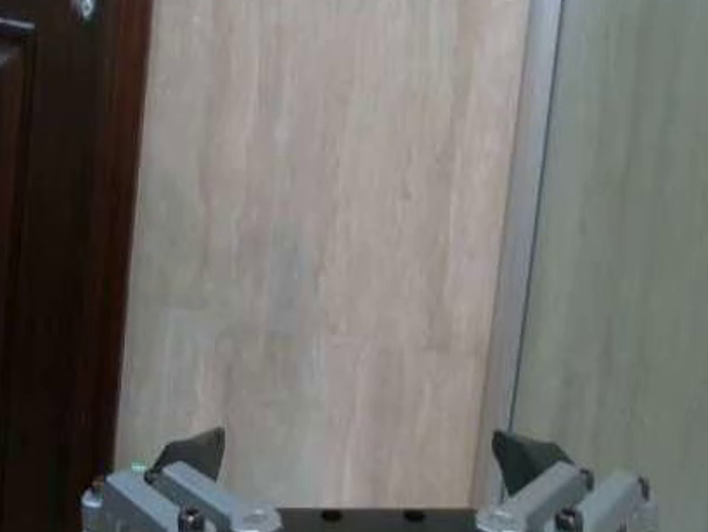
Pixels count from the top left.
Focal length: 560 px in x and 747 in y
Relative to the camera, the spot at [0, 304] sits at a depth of 0.771 m.
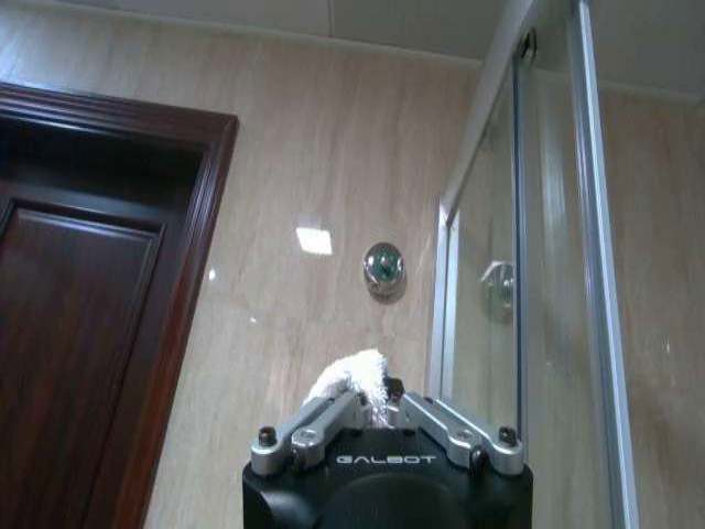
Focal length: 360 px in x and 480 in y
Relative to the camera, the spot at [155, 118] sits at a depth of 0.888 m.
